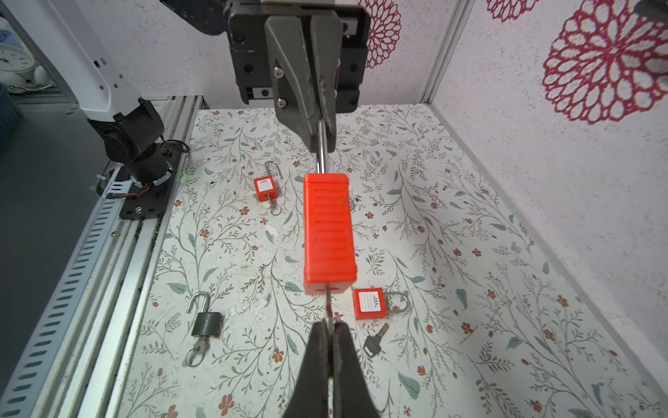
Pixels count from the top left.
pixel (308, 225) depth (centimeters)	9
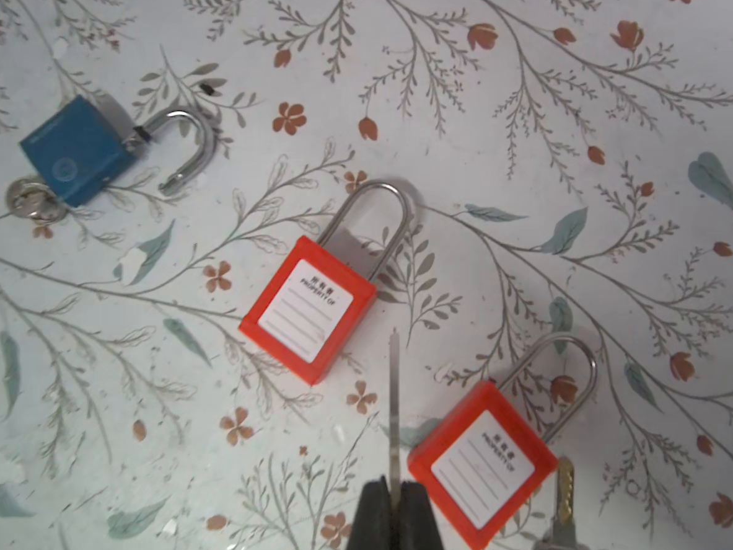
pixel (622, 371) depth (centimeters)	18
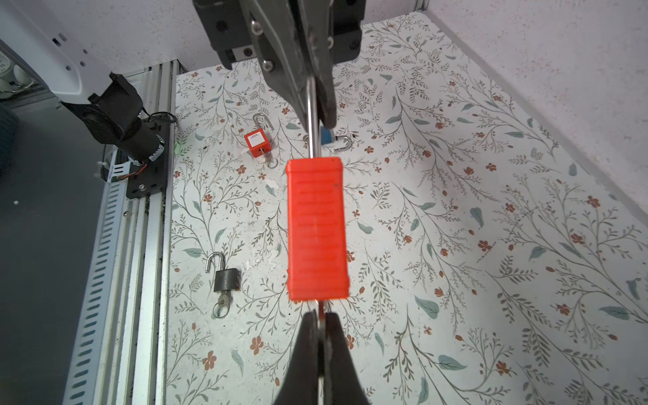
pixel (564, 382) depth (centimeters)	26
